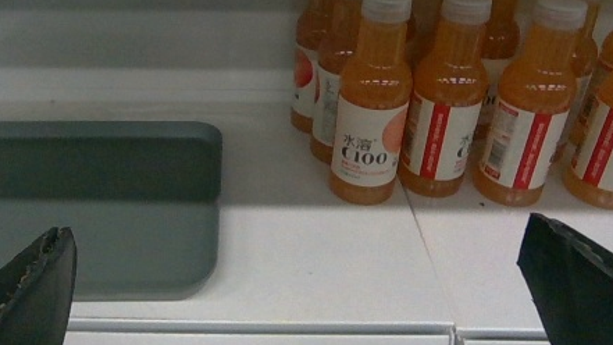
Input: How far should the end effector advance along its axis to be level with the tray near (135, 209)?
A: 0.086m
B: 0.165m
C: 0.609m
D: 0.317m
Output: D
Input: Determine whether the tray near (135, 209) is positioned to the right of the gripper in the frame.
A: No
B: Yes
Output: A
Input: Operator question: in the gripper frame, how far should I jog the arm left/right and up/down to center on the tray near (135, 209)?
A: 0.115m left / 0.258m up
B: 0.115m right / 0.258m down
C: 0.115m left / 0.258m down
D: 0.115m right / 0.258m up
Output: C
